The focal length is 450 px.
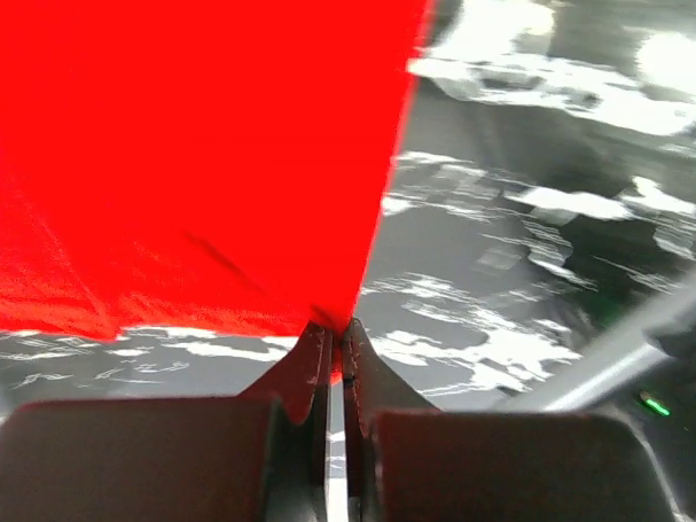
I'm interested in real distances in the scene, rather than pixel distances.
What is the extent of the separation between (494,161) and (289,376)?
0.09 metres

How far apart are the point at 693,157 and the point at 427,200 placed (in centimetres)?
8.3

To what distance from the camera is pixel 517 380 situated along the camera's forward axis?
25.8 cm

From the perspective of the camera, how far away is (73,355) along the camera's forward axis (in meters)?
0.21

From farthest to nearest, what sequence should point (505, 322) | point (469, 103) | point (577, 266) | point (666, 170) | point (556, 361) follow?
point (556, 361) > point (505, 322) > point (577, 266) > point (666, 170) > point (469, 103)

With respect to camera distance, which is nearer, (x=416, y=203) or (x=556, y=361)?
(x=416, y=203)

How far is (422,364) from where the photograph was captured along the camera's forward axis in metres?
0.24

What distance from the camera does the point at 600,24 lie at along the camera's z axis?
107 millimetres

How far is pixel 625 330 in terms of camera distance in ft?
0.73

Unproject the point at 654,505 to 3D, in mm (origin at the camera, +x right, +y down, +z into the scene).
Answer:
(21, 17, 30)

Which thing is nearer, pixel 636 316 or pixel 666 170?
pixel 666 170

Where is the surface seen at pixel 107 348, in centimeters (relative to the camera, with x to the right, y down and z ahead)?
(-11.4, 4.1, 20.8)

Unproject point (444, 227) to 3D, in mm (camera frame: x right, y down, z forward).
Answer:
(34, -12, 158)

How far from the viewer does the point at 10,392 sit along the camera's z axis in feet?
0.79

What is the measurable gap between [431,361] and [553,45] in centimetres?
16.5

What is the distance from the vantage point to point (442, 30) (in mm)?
106

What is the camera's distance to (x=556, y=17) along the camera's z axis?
105mm

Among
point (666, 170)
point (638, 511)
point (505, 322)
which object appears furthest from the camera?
point (505, 322)

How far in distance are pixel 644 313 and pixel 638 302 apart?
0.044 ft

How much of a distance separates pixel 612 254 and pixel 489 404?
0.15m

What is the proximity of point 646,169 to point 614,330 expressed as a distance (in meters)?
0.11

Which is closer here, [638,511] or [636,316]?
[638,511]

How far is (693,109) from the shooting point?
0.412ft
